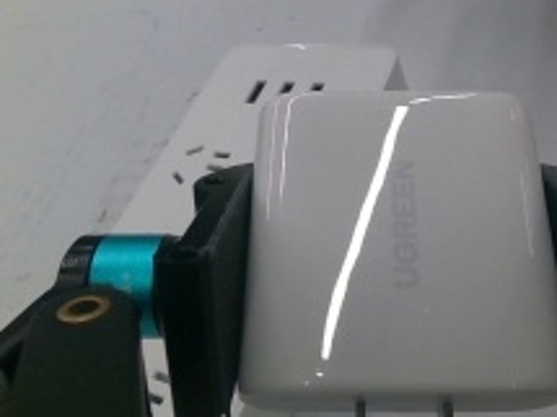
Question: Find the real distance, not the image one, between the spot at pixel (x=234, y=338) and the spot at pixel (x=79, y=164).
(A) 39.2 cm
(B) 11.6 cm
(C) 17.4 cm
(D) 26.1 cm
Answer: D

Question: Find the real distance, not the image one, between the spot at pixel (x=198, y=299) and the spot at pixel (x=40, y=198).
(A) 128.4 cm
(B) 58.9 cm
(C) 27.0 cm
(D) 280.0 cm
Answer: C

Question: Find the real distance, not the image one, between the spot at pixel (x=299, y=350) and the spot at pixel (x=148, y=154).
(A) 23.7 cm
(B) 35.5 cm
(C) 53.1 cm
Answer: A

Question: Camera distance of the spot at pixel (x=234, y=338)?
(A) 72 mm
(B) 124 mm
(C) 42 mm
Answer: A

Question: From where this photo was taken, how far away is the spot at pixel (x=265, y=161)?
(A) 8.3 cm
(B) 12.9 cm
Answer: A

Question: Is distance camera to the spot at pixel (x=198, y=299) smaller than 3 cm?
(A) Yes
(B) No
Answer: B

